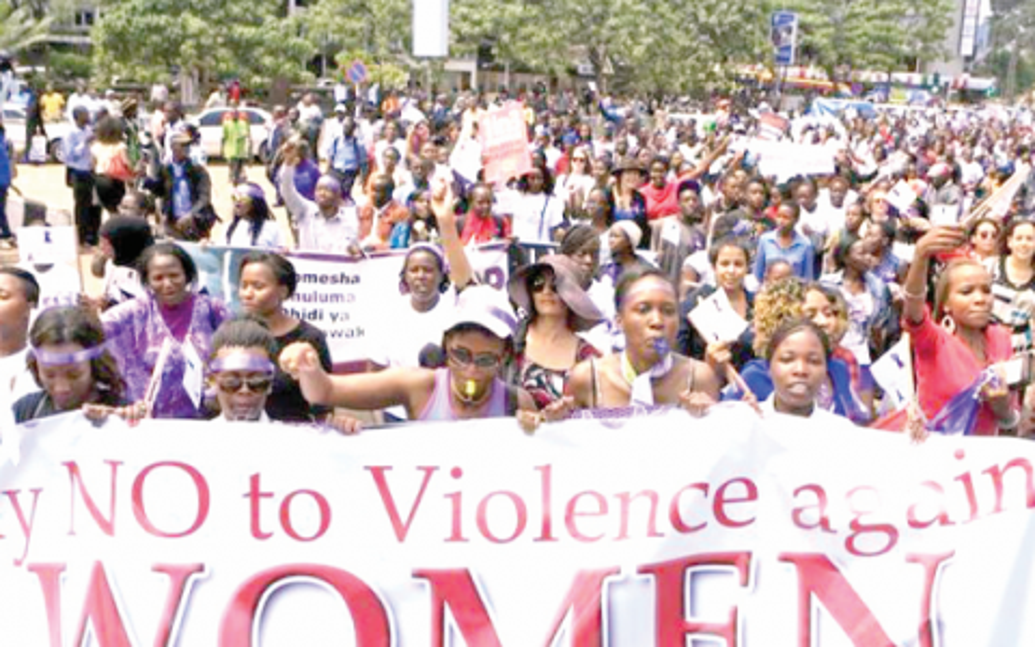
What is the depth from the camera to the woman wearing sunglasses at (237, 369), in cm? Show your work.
Edges: (241, 317), (241, 421)
Physical size parallel to the image plane ≈ 28.9 cm
Size in pixels = 421 - 317 = 104 px
Focal length ≈ 1290 px
Distance from the camera = focal length × physical size / size in pixels = 1290 × 28.9 / 104 = 358.5 cm
